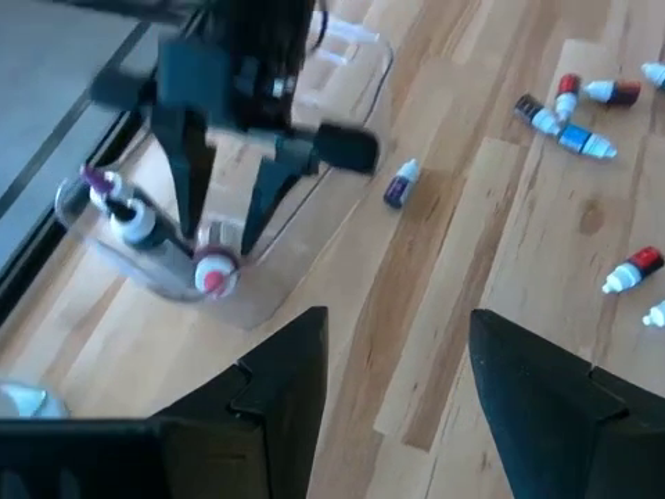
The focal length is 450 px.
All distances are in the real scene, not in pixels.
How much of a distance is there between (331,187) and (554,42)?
0.28m

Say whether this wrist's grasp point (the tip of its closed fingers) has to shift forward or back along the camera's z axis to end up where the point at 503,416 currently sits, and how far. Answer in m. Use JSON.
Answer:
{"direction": "back", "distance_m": 0.023}

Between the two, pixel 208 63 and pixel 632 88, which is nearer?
pixel 208 63

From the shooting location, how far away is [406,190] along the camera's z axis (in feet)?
1.30

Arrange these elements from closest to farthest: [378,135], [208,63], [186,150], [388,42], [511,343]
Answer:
[511,343] < [208,63] < [186,150] < [378,135] < [388,42]

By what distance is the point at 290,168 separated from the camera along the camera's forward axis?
28.7 cm

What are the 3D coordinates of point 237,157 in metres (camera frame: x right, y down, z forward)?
(-0.097, -0.095, 0.471)

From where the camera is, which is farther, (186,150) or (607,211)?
(607,211)

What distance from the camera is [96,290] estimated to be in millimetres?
439

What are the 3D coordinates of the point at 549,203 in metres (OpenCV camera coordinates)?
(0.187, -0.040, 0.374)

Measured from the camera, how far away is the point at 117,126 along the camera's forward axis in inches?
20.12

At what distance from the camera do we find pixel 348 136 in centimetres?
27.5

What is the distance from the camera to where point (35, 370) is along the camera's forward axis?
1.363ft

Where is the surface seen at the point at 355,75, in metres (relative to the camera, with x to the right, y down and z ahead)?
(0.025, -0.188, 0.485)

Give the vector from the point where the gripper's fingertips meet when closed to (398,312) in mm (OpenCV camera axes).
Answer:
(36, 31, 255)

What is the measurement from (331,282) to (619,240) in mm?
240

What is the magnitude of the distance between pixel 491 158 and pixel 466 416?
0.23 metres

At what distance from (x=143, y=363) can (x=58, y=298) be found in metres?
0.12

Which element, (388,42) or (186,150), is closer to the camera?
(186,150)

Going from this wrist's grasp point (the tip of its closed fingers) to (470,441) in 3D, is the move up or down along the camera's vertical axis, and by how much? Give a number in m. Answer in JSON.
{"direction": "down", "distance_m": 0.117}

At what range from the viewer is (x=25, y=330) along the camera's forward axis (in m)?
0.44

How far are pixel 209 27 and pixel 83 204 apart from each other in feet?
1.04

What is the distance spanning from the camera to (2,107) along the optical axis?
2.04 meters

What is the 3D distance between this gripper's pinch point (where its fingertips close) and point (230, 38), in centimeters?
19.6

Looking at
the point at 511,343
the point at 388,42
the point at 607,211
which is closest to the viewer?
the point at 511,343

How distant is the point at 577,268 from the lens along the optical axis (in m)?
0.34

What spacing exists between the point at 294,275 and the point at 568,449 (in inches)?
13.44
